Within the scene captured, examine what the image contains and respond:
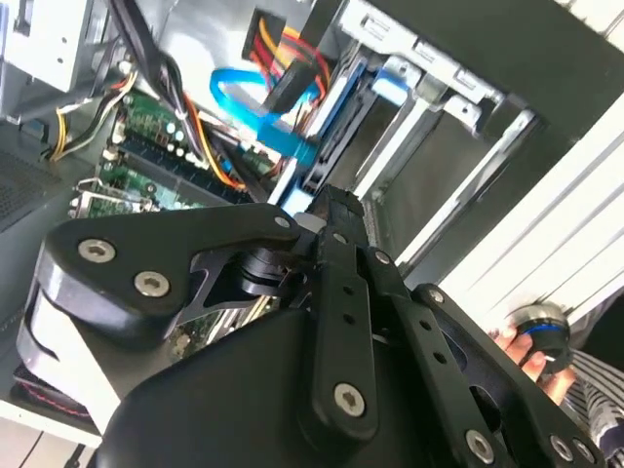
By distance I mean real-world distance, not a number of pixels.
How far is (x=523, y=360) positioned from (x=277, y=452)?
17.66 inches

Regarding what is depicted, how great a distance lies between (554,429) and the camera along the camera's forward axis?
0.286 feet

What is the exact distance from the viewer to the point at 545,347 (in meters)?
0.413

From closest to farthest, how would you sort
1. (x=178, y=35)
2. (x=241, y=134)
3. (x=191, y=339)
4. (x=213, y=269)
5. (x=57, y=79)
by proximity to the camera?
1. (x=213, y=269)
2. (x=57, y=79)
3. (x=241, y=134)
4. (x=178, y=35)
5. (x=191, y=339)

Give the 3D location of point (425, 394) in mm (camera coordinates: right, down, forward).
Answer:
(24, 33, 79)

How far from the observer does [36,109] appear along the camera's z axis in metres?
0.221

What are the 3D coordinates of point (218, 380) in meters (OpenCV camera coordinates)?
(-0.016, 0.026, 0.066)

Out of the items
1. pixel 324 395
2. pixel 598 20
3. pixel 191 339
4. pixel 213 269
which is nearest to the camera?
pixel 324 395

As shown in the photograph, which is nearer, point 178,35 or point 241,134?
point 241,134

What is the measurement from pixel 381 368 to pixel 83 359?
2.37 inches

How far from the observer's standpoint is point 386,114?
0.193m

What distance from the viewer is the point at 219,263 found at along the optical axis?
0.100 meters

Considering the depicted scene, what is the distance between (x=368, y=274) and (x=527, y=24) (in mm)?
119

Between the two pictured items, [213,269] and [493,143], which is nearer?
[213,269]

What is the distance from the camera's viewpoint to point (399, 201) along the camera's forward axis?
32.9cm

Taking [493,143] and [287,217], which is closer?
[287,217]

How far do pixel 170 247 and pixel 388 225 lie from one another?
0.258 m

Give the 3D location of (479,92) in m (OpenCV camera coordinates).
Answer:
(0.074, -0.061, 0.169)

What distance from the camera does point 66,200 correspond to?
0.350 meters

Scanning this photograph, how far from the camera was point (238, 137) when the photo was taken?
30.2cm

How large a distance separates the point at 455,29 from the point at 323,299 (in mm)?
127

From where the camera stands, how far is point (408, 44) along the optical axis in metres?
0.161

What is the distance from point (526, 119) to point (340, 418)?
0.167 meters
